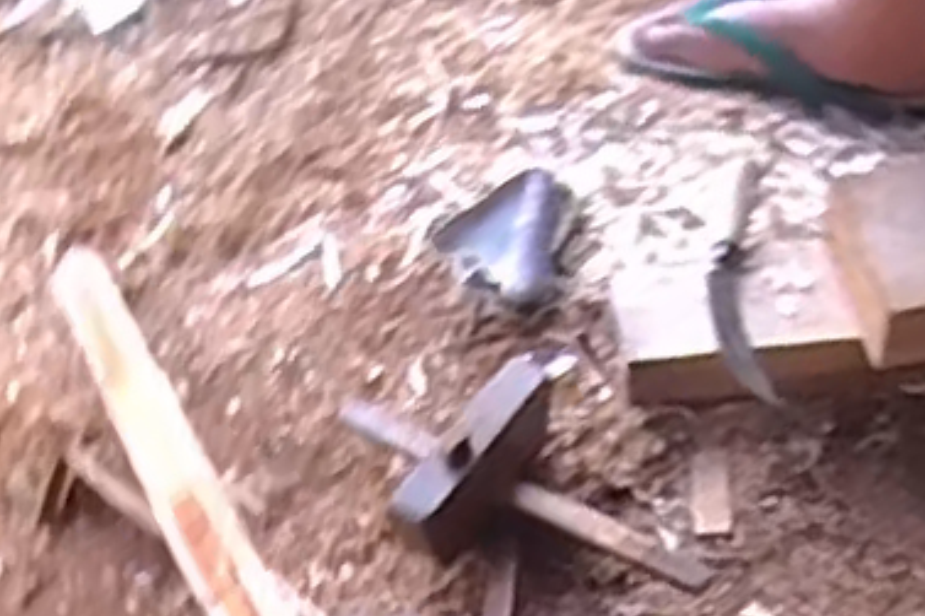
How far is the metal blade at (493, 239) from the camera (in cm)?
101.4
